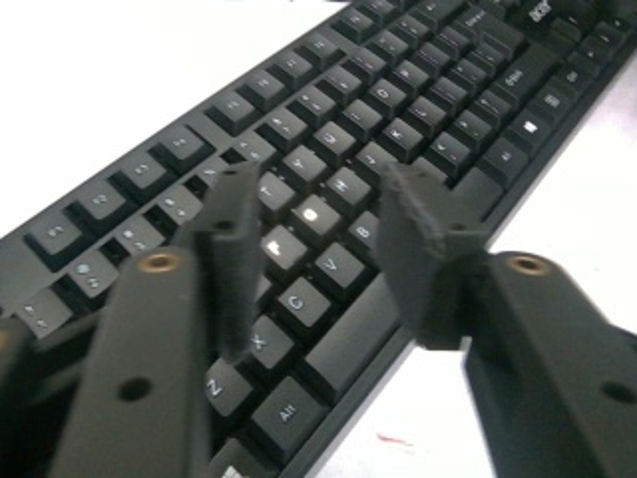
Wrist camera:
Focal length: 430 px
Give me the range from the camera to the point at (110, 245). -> Depth: 147 mm.
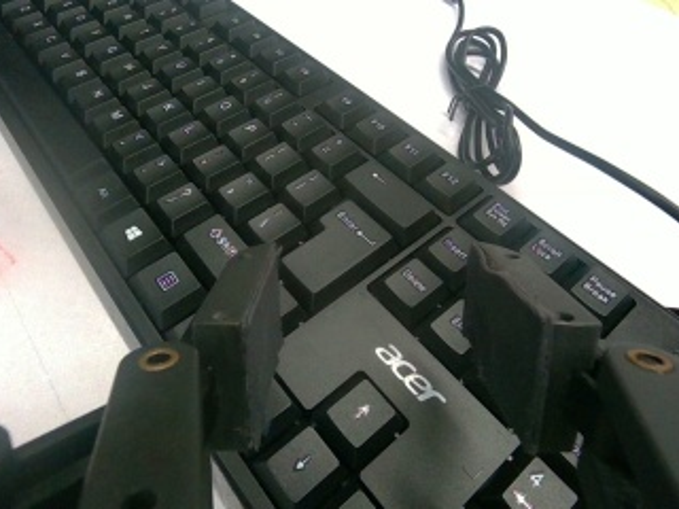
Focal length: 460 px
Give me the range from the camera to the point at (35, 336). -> Depth: 149 mm.
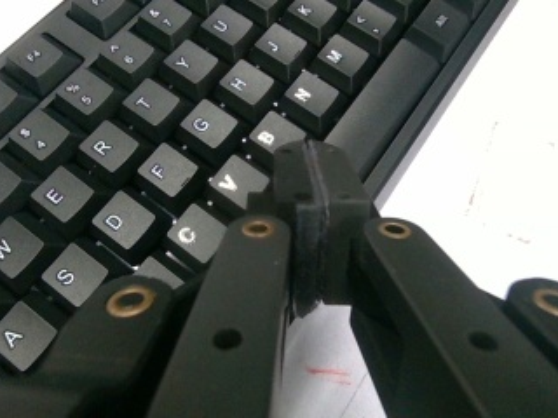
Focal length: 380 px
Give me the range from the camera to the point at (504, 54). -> Depth: 153 mm.
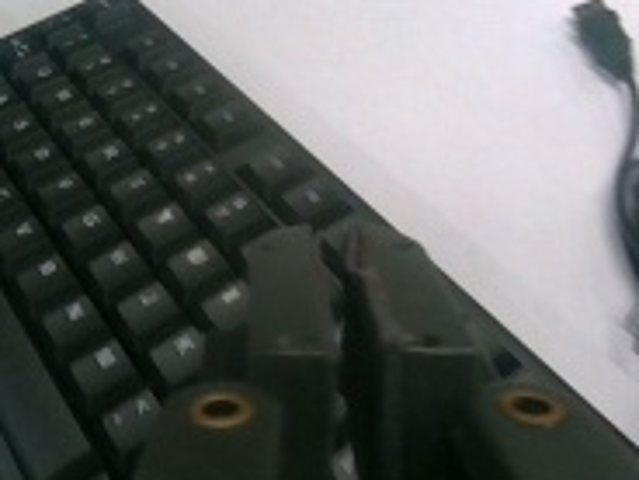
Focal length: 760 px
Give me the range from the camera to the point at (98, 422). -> Depth: 185 mm.
